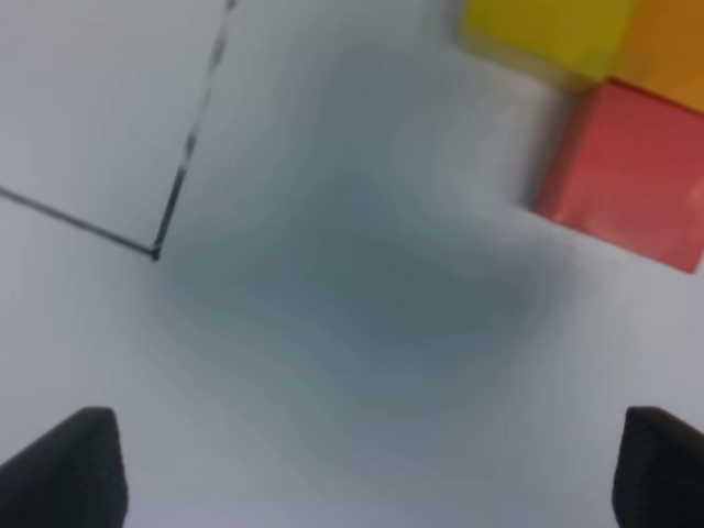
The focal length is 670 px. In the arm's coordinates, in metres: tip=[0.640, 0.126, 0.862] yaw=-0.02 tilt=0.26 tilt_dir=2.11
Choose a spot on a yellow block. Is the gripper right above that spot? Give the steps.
Yellow block: at (561, 41)
Where the gripper would land: (410, 296)
Gap right in the picture ≈ 0.039 m
Gap up in the picture ≈ 0.077 m
Picture right, in the arm's axes = (cos(yaw), sin(yaw)) = (cos(-0.02), sin(-0.02)) = (1.000, -0.020)
Picture up, in the arm's axes = (-sin(yaw), cos(yaw)) = (0.020, 1.000)
Move = gap right × picture right + gap up × picture up = 0.039 × (1.000, -0.020) + 0.077 × (0.020, 1.000) = (0.041, 0.076) m
New position = tip + move = (0.640, 0.126) + (0.041, 0.076) = (0.681, 0.202) m
Length of the move = √(0.041² + 0.076²) = 0.086 m
Lined up (within 0.02 m)? 0.086 ≥ 0.02, so no
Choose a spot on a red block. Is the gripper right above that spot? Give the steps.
Red block: at (624, 184)
Where the gripper would land: (410, 296)
Gap right in the picture ≈ 0.058 m
Gap up in the picture ≈ 0.041 m
Picture right, in the arm's axes = (cos(yaw), sin(yaw)) = (cos(-0.02), sin(-0.02)) = (1.000, -0.020)
Picture up, in the arm's axes = (-sin(yaw), cos(yaw)) = (0.020, 1.000)
Move = gap right × picture right + gap up × picture up = 0.058 × (1.000, -0.020) + 0.041 × (0.020, 1.000) = (0.059, 0.040) m
New position = tip + move = (0.640, 0.126) + (0.059, 0.040) = (0.699, 0.166) m
Length of the move = √(0.059² + 0.040²) = 0.071 m
Lined up (within 0.02 m)? 0.071 ≥ 0.02, so no
